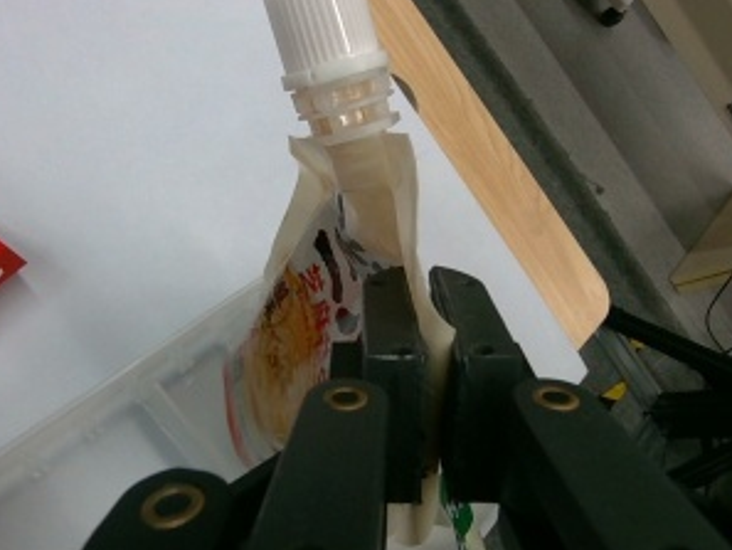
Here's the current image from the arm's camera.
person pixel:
not visible
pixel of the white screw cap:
(326,30)
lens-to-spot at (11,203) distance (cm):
26.3
